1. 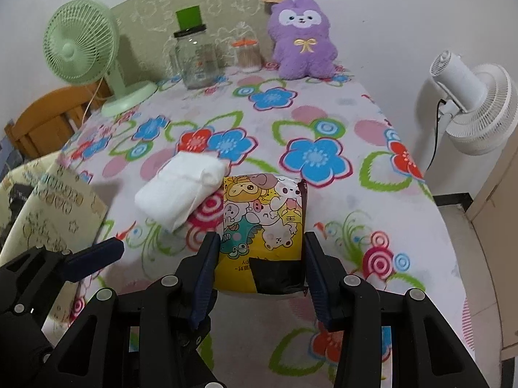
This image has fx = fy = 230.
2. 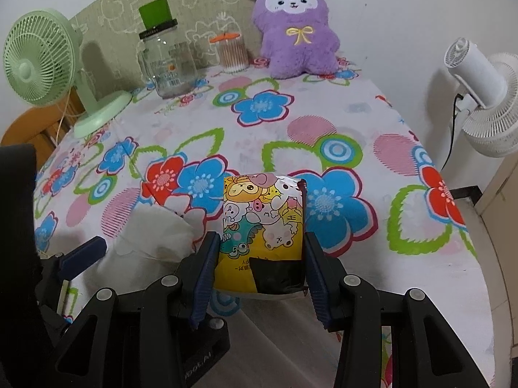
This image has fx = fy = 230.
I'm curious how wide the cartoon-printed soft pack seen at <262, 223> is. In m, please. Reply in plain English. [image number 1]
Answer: 0.042 m wide.
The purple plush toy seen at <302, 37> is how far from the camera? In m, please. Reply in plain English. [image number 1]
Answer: Estimated at 0.378 m.
